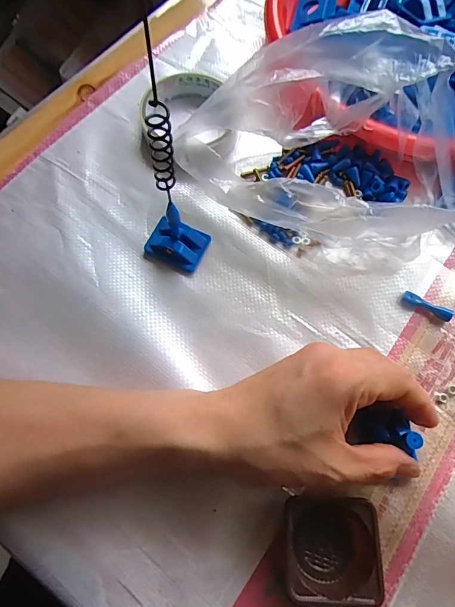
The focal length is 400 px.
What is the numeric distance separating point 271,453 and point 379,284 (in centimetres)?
17.1

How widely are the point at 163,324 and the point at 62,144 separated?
0.19 meters

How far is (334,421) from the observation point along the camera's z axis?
207 mm

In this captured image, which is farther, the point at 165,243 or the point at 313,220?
the point at 165,243

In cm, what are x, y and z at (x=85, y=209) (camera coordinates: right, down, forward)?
(-11.7, -7.8, 32.8)

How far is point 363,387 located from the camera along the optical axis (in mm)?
207

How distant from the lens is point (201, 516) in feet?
0.81

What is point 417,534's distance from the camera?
24.8cm

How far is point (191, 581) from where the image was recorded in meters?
0.23

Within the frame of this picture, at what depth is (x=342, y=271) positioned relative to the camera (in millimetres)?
312

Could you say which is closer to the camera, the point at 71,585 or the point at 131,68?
the point at 71,585

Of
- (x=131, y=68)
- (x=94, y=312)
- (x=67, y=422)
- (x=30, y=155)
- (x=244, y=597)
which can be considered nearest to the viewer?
(x=67, y=422)

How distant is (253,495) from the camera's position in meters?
0.25

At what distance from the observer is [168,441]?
0.686ft

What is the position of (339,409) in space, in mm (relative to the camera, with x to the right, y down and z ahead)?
(59, 56, 207)

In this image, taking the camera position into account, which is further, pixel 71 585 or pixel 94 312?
pixel 94 312

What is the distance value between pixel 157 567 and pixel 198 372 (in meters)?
0.12

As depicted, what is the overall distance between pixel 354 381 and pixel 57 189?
11.02 inches

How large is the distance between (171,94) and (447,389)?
1.127ft

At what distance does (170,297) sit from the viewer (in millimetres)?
305

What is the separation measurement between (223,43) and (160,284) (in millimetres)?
274

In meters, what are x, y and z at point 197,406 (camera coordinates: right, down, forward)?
(-0.017, 0.059, 0.225)

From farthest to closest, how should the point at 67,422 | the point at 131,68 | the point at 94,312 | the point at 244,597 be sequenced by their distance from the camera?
1. the point at 131,68
2. the point at 94,312
3. the point at 244,597
4. the point at 67,422
